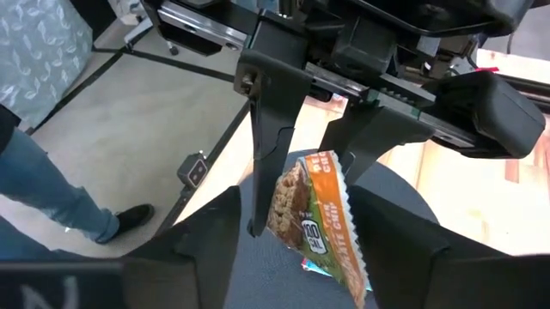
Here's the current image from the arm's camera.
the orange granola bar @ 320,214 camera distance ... 8.0 centimeters.
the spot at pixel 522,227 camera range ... 45.5 centimeters.
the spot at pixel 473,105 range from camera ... 12.5 centimeters.
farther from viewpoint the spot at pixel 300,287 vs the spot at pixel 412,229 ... The spot at pixel 300,287.
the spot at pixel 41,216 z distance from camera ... 137.1 centimeters.
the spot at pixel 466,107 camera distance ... 13.3 centimeters.
